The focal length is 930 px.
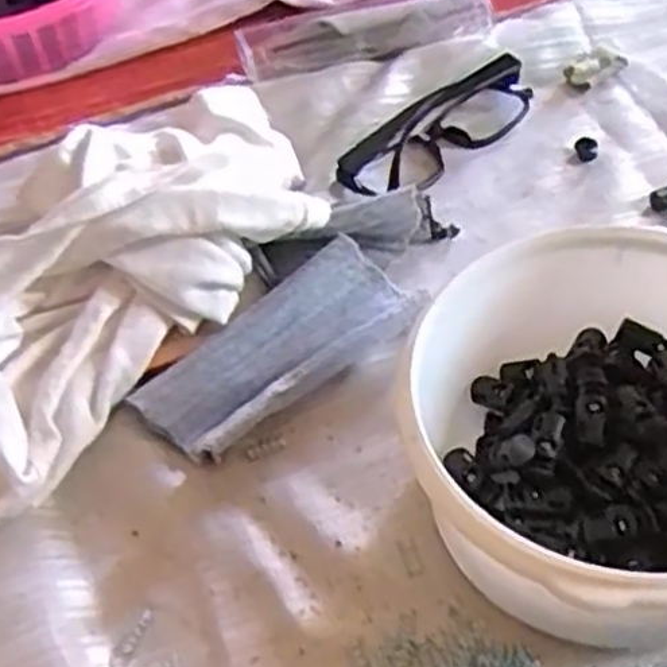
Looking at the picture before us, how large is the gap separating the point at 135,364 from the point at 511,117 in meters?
0.264

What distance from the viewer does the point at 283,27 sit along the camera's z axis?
611 millimetres

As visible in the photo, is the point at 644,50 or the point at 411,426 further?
the point at 644,50

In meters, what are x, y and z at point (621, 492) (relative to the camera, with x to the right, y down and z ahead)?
(0.110, 0.061, 0.343)

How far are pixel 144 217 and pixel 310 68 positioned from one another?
0.212 m

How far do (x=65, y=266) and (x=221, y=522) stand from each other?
136 millimetres

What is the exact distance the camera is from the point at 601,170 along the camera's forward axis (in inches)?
20.13

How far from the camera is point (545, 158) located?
1.709ft

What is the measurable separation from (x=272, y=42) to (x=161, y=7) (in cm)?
12.2

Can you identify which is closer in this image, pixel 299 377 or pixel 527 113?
pixel 299 377

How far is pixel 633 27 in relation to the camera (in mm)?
599

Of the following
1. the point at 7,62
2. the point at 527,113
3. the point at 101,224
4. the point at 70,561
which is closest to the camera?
the point at 70,561

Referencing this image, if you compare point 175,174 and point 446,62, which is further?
point 446,62

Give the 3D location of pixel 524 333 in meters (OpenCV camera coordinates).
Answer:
(0.083, 0.000, 0.397)

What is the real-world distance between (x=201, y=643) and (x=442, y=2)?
41.2 centimetres

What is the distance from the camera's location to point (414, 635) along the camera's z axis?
1.124 feet

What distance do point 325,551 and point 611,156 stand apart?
0.936ft

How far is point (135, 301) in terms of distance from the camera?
16.99 inches

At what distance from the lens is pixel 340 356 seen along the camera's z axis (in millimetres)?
418

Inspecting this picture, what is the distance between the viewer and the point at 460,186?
511mm

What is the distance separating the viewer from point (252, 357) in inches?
16.92

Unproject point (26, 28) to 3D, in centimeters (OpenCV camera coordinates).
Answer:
(-17.9, -18.0, 59.6)

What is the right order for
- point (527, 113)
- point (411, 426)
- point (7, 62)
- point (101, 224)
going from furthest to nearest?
1. point (7, 62)
2. point (527, 113)
3. point (101, 224)
4. point (411, 426)
